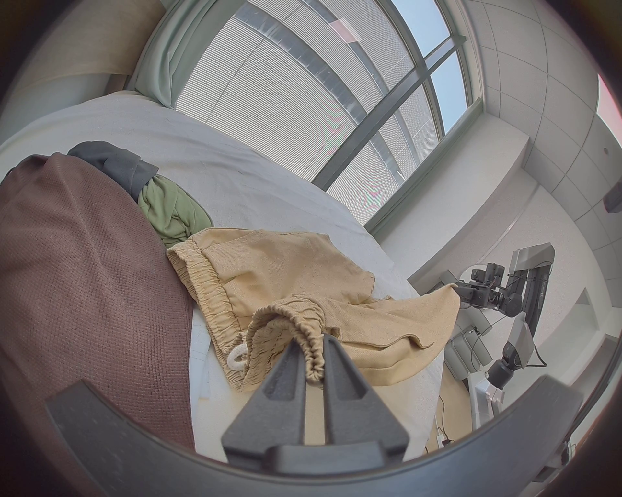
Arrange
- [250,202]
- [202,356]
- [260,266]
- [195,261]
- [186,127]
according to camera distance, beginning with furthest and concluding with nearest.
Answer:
[186,127] → [250,202] → [260,266] → [195,261] → [202,356]

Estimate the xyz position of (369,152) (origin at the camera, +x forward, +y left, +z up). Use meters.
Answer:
(1.422, -0.566, 0.931)

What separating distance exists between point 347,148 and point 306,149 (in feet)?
1.221

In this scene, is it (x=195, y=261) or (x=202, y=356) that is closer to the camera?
(x=202, y=356)

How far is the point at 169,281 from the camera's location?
0.131 metres

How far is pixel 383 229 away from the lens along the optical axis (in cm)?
213.6

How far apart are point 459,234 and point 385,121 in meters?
1.606

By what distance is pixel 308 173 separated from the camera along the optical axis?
1.441 metres

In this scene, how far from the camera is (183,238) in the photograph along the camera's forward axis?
0.590 feet

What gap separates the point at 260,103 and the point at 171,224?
113.2 centimetres

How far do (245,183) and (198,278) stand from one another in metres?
0.386

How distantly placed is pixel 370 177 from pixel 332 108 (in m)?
0.824

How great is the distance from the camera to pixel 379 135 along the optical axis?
4.318 ft

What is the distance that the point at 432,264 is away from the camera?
2.052 meters

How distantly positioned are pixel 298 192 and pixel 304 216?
28.0 centimetres

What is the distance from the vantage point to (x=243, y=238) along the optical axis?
0.797ft

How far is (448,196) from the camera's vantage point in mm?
1620

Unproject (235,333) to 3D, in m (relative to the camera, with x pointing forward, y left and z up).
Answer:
(0.148, 0.076, -0.085)

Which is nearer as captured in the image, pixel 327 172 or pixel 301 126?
pixel 301 126

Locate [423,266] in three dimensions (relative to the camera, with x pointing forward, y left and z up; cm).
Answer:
(185.7, -142.2, -21.5)

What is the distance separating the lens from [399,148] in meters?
1.505

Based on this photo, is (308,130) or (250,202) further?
(308,130)

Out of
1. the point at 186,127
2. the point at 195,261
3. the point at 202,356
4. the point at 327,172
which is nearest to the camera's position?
the point at 202,356
